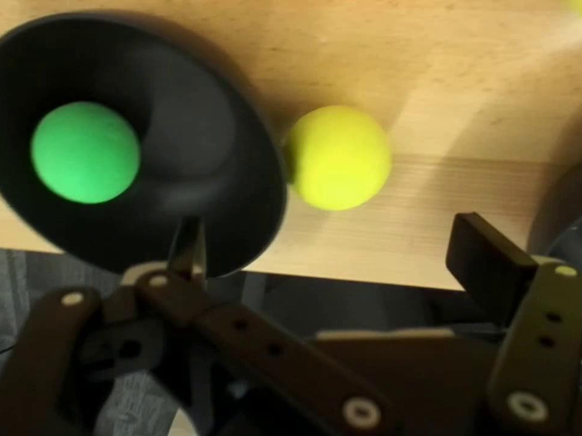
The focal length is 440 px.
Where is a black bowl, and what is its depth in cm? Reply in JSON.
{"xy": [193, 121], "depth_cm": 27.9}
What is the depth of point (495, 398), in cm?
7.1
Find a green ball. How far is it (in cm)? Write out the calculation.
Position in the image: (85, 152)
Endpoints: (85, 102), (85, 203)
Size in pixels = 203 - 102 = 101 px
Actual size ≈ 5.7 cm
Depth = focal length × actual size / size in pixels = 440 × 5.7 / 101 = 24.8 cm
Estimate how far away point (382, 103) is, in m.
0.257
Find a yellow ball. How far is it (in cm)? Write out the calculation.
Position in the image: (342, 157)
Endpoints: (330, 105), (347, 209)
Size in pixels = √((347 - 330)² + (209 - 105)²) = 105 px
Actual size ≈ 5.7 cm
Depth = focal length × actual size / size in pixels = 440 × 5.7 / 105 = 23.9 cm
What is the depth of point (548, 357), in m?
0.080
